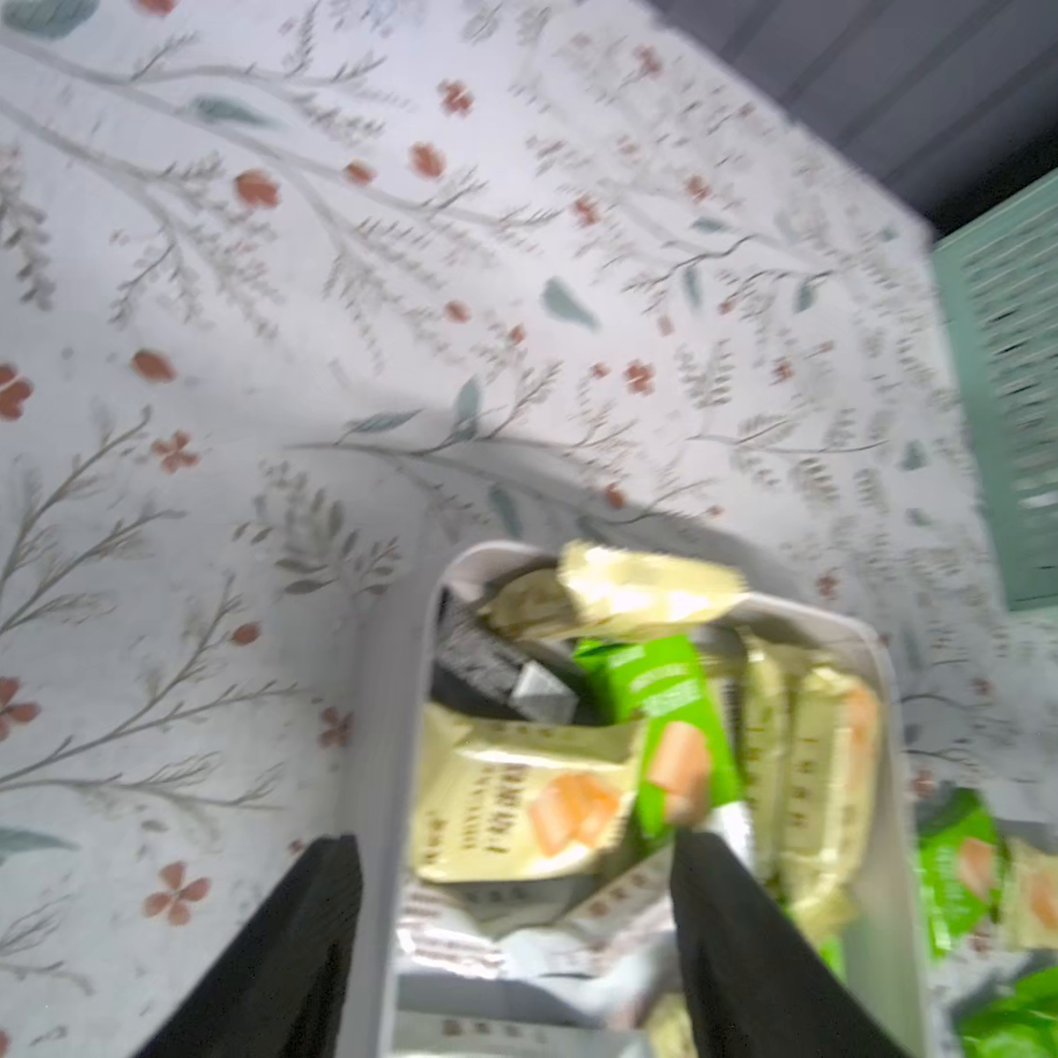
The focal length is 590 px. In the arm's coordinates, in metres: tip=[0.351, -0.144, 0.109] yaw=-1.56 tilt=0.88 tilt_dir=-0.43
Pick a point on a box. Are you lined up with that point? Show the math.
Box: at (888, 935)
Going straight down, the gripper lands at: (416, 826)
Gap right in the image ≈ 0.171 m
Gap up in the image ≈ -0.044 m
Image right, in the arm's axes = (cos(yaw), sin(yaw)) = (cos(-1.56), sin(-1.56)) = (0.011, -1.000)
Image up, in the arm's axes = (-sin(yaw), cos(yaw)) = (1.000, 0.011)
Move = gap right × image right + gap up × image up = 0.171 × (0.011, -1.000) + (-0.044) × (1.000, 0.011) = (-0.042, -0.171) m
Goal = tip + move = (0.351, -0.144) + (-0.042, -0.171) = (0.309, -0.315) m
Length of the move = √((-0.042)² + (-0.171)²) = 0.176 m
Lined up (within 0.02 m)? 0.176 ≥ 0.02, so no
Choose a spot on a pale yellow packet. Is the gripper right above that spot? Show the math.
Pale yellow packet: at (529, 791)
Going straight down, the gripper lands at: (416, 826)
Gap right in the image ≈ 0.039 m
Gap up in the image ≈ 0.004 m
Image right, in the arm's axes = (cos(yaw), sin(yaw)) = (cos(-1.56), sin(-1.56)) = (0.011, -1.000)
Image up, in the arm's axes = (-sin(yaw), cos(yaw)) = (1.000, 0.011)
Move = gap right × image right + gap up × image up = 0.039 × (0.011, -1.000) + 0.004 × (1.000, 0.011) = (0.004, -0.039) m
Goal = tip + move = (0.351, -0.144) + (0.004, -0.039) = (0.355, -0.183) m
Length of the move = √(0.004² + (-0.039)²) = 0.039 m
Lined up (within 0.02 m)? 0.039 ≥ 0.02, so no
